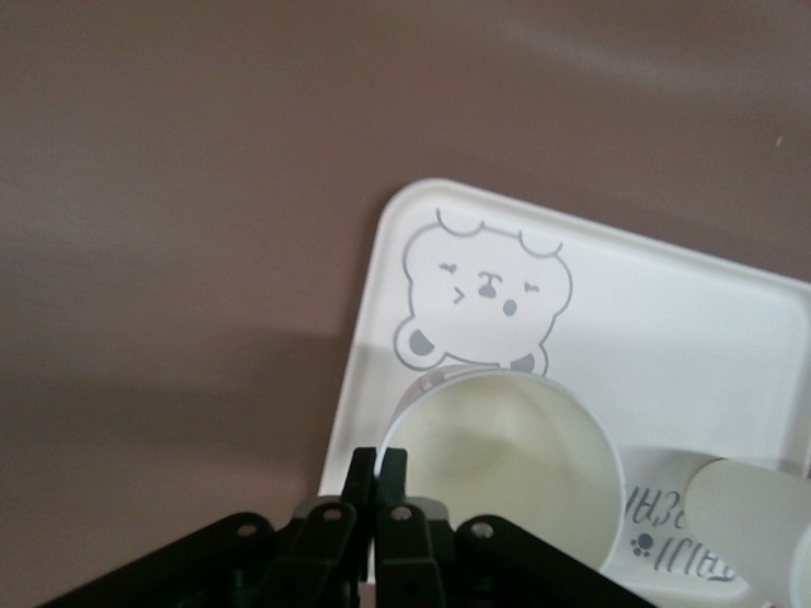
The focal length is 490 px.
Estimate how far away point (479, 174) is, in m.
0.280
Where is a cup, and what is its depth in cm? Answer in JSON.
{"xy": [499, 442], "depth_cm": 22.1}
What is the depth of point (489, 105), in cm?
27.9
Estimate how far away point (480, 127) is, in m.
0.279
